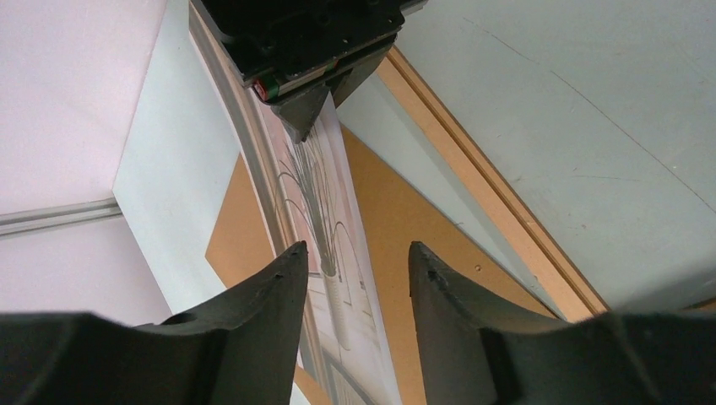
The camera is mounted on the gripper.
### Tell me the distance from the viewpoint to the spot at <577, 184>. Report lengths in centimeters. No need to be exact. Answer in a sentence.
The spot at <577, 184> is at a depth of 23 centimeters.

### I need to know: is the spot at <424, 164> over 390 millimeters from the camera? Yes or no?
No

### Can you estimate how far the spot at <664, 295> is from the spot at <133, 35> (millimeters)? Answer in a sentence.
Measured point to point, the spot at <133, 35> and the spot at <664, 295> are 630 millimeters apart.

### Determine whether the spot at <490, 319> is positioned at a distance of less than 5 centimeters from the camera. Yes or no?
No

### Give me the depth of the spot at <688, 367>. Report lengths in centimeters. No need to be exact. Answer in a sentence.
The depth of the spot at <688, 367> is 3 centimeters.

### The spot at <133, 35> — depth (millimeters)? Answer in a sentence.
The distance between the lens and the spot at <133, 35> is 490 millimeters.

